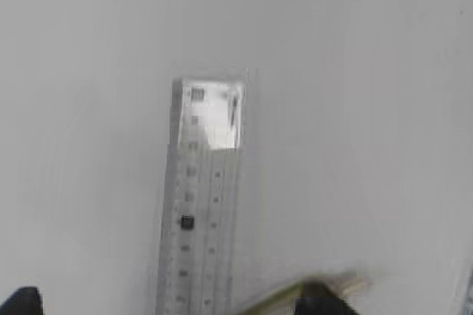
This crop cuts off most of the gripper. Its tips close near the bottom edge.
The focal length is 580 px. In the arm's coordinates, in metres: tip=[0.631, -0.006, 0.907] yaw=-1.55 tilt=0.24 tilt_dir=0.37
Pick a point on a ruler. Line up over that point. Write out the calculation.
Ruler: at (206, 121)
Spot straight below the gripper: (185, 183)
Error right in the picture ≈ 0.009 m
Error up in the picture ≈ 0.026 m
Picture right, in the arm's axes = (cos(yaw), sin(yaw)) = (cos(-1.55), sin(-1.55)) = (0.021, -1.000)
Picture up, in the arm's axes = (-sin(yaw), cos(yaw)) = (1.000, 0.021)
Move = error right × picture right + error up × picture up = 0.009 × (0.021, -1.000) + 0.026 × (1.000, 0.021) = (0.026, -0.008) m
Target = tip + move = (0.631, -0.006) + (0.026, -0.008) = (0.657, -0.014) m
Length of the move = √(0.026² + (-0.008)²) = 0.027 m
Lined up before moving (within 0.02 m)? 0.027 ≥ 0.02, so no
